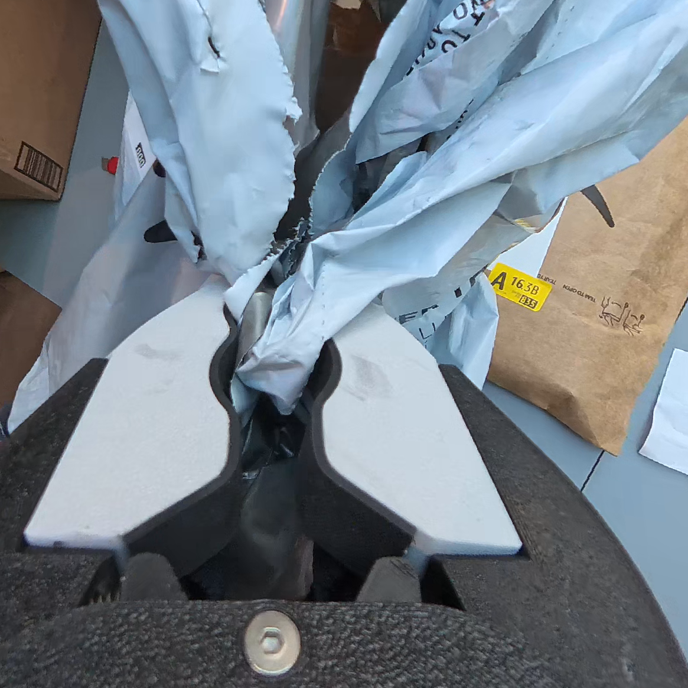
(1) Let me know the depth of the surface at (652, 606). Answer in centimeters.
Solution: Somewhere near 6.7 centimeters.
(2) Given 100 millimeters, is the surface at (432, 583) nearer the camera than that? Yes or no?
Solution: yes
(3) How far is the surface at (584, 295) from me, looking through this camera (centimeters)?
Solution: Estimated at 42.9 centimeters.
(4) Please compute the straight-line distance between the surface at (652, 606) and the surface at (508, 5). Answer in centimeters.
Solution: Approximately 10.4 centimeters.
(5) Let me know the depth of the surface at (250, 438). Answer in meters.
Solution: Maybe 0.119 meters.
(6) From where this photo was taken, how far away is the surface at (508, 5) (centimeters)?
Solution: Around 9.6 centimeters.
